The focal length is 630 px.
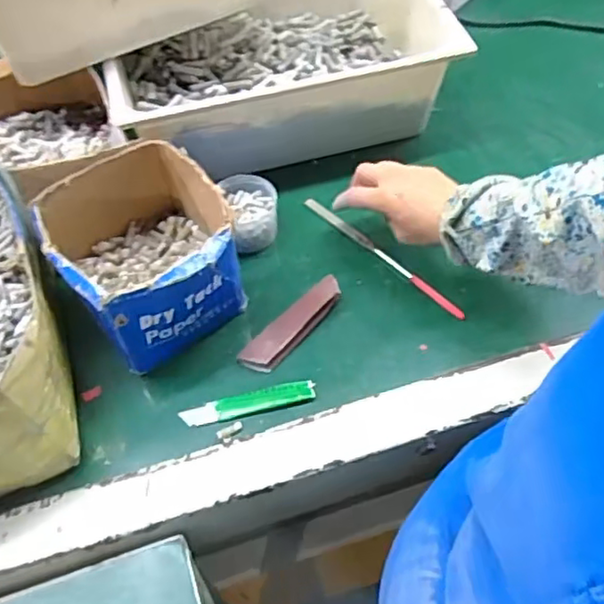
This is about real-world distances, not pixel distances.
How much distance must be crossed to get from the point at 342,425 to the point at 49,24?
0.451 m

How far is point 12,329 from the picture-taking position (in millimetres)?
461

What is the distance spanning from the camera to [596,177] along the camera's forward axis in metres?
0.445

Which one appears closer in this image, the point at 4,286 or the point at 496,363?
the point at 4,286

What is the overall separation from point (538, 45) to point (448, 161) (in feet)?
0.788

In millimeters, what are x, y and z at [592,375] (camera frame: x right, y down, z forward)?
(102, 26, 222)

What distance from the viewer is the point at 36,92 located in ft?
2.125

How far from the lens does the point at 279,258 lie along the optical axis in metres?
0.645

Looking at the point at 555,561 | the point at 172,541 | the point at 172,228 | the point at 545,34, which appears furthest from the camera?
the point at 545,34

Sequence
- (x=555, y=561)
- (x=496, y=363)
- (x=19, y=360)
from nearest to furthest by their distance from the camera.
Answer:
(x=555, y=561), (x=19, y=360), (x=496, y=363)

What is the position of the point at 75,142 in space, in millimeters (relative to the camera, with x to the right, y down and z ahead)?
(-227, -160, 633)

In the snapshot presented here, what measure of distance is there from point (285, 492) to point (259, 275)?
22.2cm

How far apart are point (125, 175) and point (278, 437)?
0.896 feet

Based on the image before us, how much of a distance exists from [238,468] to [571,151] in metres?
0.506

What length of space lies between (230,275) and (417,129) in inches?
12.31

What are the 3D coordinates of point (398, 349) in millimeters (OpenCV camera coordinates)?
(89, 44, 578)

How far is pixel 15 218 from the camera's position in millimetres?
510

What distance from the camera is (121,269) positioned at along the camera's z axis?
59.3 cm

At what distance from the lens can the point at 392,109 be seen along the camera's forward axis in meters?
0.678

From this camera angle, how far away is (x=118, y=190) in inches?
22.90

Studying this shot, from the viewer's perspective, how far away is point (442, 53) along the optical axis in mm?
625

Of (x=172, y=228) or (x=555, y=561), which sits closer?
(x=555, y=561)

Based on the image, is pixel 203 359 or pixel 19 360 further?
pixel 203 359
